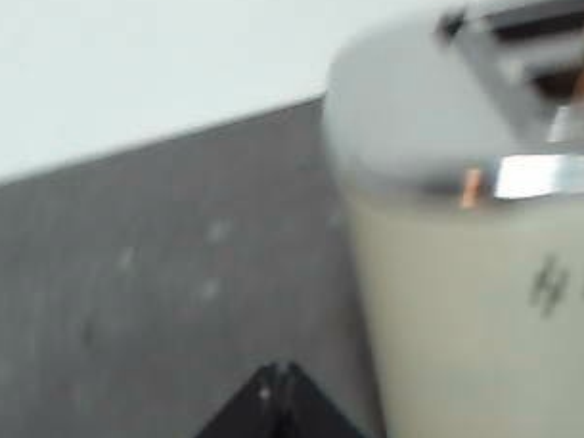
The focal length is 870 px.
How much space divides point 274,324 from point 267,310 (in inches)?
0.59

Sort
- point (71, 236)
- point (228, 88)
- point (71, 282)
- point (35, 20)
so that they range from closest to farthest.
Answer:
1. point (71, 282)
2. point (71, 236)
3. point (35, 20)
4. point (228, 88)

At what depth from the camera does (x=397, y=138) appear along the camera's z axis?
9.04 inches

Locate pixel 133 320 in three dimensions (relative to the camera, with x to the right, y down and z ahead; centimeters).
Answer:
(-9.5, 6.1, 51.6)

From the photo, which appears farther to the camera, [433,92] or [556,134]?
[433,92]

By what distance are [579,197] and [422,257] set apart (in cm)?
4.2

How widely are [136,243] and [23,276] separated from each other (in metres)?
0.079

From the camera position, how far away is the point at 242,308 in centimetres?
50.5

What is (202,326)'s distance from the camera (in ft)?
1.637

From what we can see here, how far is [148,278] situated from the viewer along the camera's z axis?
55.5 cm

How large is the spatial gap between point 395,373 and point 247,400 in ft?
0.509

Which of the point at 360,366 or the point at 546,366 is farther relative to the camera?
the point at 360,366

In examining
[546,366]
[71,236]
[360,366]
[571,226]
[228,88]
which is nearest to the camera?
[571,226]

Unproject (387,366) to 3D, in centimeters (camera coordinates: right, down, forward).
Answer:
(2.9, 4.5, 26.7)

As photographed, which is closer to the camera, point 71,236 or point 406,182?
point 406,182

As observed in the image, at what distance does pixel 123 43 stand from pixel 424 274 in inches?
21.19

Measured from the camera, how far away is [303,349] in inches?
18.15

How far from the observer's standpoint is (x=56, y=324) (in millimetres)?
530

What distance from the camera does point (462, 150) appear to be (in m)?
0.217

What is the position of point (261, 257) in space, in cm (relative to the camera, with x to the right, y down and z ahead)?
(-2.0, 2.4, 55.2)

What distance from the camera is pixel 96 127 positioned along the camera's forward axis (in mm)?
738

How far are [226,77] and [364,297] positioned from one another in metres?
0.508

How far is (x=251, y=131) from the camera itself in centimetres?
73.2
